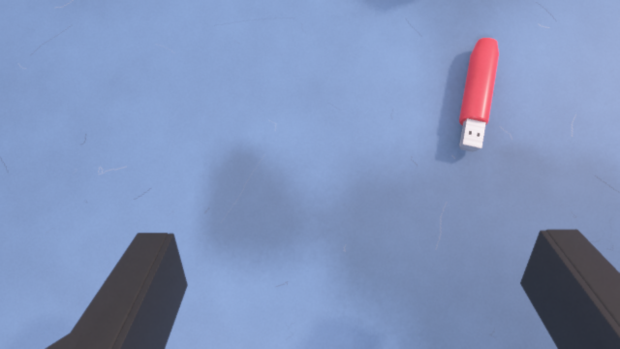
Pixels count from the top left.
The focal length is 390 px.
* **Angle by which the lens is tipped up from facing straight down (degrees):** 12
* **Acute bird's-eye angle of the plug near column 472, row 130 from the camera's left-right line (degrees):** 76
